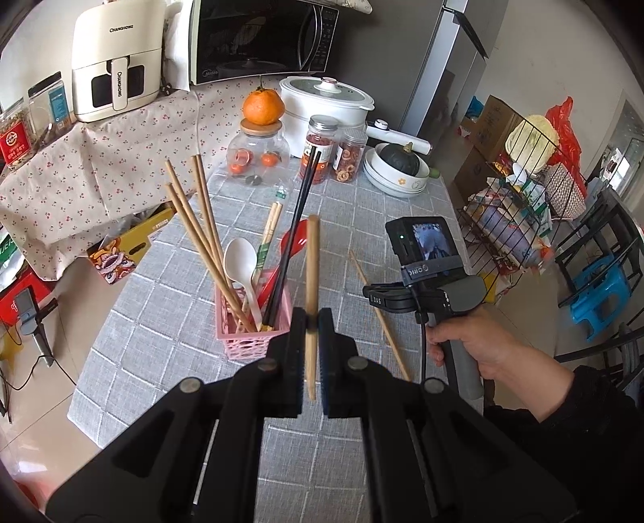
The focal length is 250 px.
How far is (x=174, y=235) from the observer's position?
38.0 cm

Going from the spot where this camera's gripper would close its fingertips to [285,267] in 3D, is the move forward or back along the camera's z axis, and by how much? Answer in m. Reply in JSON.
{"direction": "forward", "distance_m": 0.115}

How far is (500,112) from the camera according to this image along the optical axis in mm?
742

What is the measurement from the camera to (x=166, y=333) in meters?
0.282

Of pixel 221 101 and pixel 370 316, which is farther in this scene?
pixel 221 101

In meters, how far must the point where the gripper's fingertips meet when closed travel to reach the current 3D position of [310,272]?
0.024

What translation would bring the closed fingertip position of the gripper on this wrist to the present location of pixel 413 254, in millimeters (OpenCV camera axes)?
(102, -34, 100)

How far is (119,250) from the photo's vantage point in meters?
0.502

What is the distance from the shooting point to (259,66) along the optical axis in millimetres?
505

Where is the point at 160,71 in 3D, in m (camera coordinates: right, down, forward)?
(-0.371, -0.451, 0.400)

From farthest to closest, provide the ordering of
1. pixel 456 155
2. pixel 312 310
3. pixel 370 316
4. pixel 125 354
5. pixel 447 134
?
pixel 456 155 > pixel 447 134 > pixel 370 316 > pixel 125 354 > pixel 312 310

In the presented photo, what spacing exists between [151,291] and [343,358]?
33.7 cm

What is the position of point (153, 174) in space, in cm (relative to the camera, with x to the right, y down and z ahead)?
(-40.2, -20.3, 51.9)

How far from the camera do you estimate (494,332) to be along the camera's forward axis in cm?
18.0

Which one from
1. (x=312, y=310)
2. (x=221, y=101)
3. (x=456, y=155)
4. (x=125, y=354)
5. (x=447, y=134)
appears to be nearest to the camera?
(x=312, y=310)

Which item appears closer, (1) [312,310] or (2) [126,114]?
(1) [312,310]

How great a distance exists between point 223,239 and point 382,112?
29.07 inches

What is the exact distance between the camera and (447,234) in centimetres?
26.2

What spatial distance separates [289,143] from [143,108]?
378 millimetres

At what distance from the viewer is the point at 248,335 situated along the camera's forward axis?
21.4 cm

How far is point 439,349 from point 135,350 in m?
0.379

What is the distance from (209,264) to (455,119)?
143.7cm

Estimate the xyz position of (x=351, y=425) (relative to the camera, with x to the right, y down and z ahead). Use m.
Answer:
(0.052, 0.218, 0.256)

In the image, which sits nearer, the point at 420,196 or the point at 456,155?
the point at 420,196

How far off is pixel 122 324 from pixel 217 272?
20.2 centimetres

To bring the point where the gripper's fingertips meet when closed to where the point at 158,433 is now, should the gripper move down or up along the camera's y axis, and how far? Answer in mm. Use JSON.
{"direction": "down", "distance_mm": 18}

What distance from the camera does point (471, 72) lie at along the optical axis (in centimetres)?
73.1
